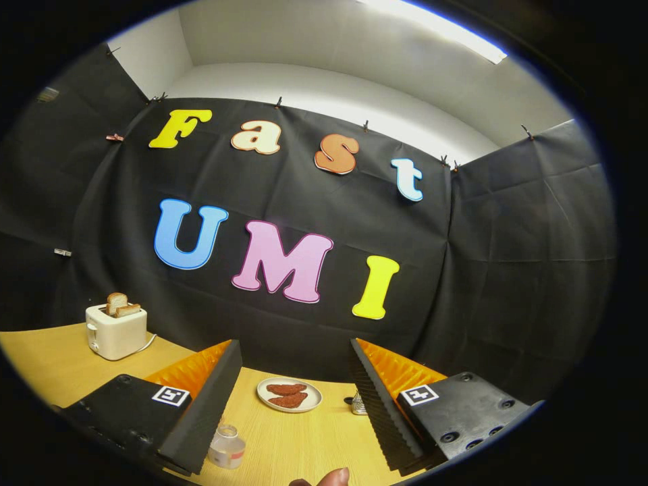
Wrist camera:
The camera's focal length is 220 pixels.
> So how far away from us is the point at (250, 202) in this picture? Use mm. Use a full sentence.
Along the camera's viewing axis, the point at (250, 202) is 832 millimeters out.
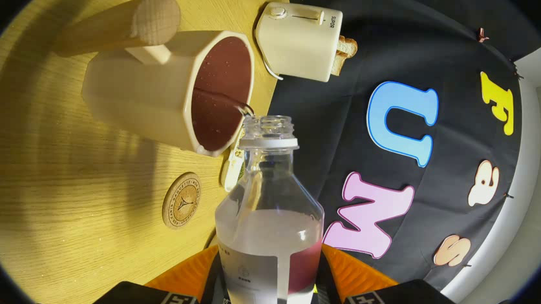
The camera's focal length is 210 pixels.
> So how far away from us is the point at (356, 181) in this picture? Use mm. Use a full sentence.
Along the camera's viewing axis, the point at (356, 181) is 687 millimeters out.
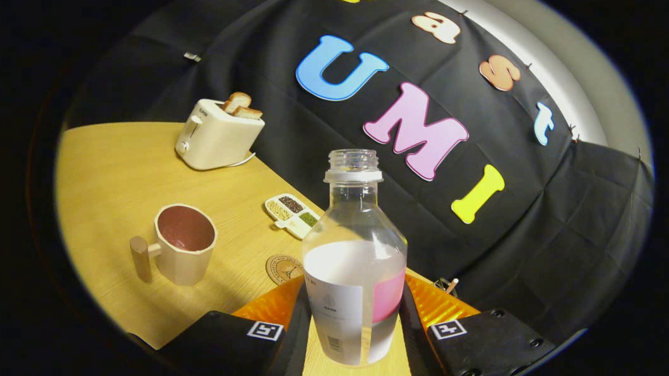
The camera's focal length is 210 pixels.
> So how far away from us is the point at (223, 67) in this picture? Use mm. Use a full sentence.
Along the camera's viewing axis, the point at (223, 67) is 719 millimeters out.
